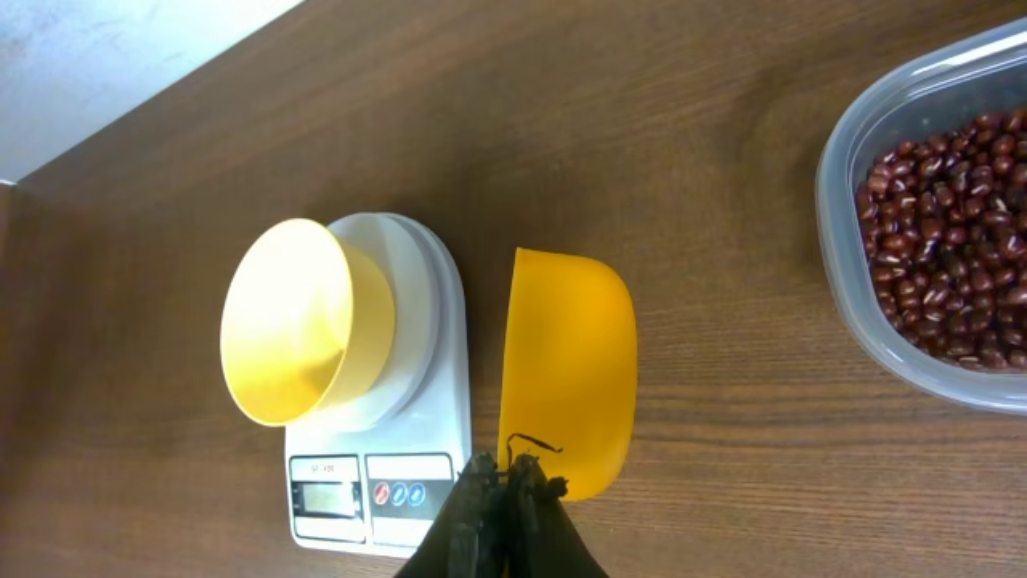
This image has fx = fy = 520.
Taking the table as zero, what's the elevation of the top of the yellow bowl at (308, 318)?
8.6 centimetres
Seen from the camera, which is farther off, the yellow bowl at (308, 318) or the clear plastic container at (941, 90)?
The yellow bowl
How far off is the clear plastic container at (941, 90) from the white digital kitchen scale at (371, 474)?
33.4 centimetres
